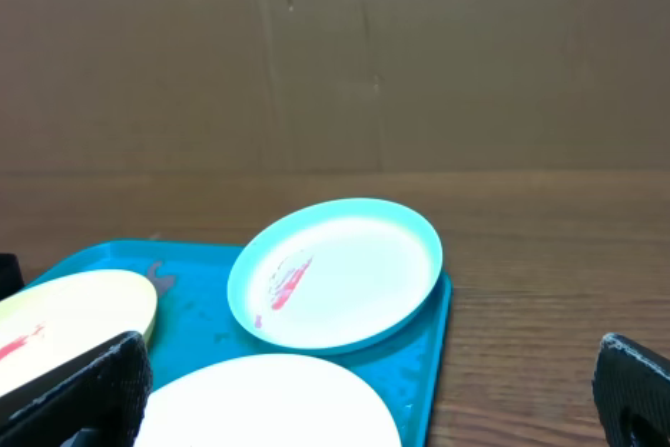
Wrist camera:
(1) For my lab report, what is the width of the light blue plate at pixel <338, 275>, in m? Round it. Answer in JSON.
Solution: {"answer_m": 0.18}
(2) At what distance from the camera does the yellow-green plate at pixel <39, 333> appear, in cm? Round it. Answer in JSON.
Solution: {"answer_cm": 41}
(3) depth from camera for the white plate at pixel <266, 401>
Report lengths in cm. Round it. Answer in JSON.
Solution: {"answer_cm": 30}
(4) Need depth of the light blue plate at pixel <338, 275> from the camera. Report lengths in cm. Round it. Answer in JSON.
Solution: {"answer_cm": 42}
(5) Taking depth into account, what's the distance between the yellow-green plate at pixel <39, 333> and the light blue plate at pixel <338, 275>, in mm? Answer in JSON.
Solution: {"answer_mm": 269}
